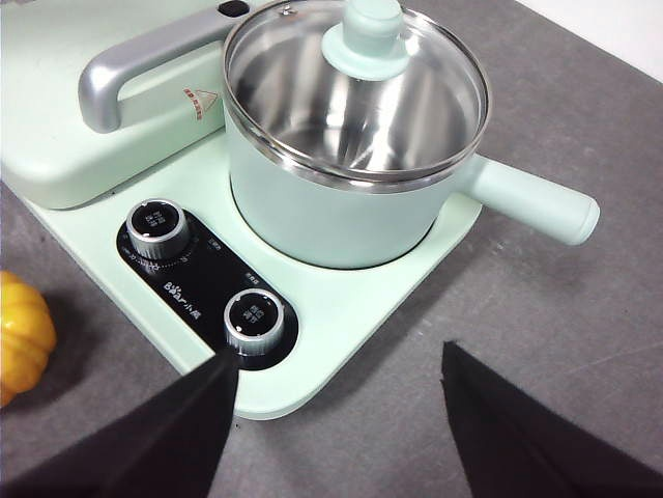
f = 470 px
(1) In 3D, how far are the fingertips from the steamer at column 342, row 198? I need it in centimeters.
Solution: The steamer at column 342, row 198 sits 13.2 cm from the gripper's fingertips.
